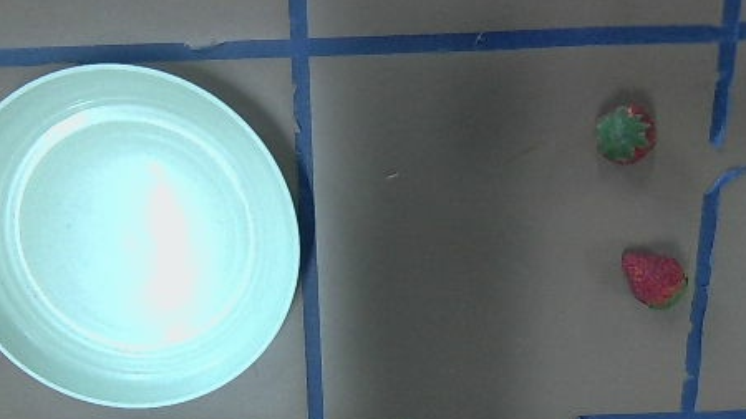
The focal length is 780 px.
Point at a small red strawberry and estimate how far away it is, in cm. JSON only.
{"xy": [658, 280], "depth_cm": 44.8}
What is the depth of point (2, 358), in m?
0.484
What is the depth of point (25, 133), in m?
0.432
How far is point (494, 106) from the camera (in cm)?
44.3
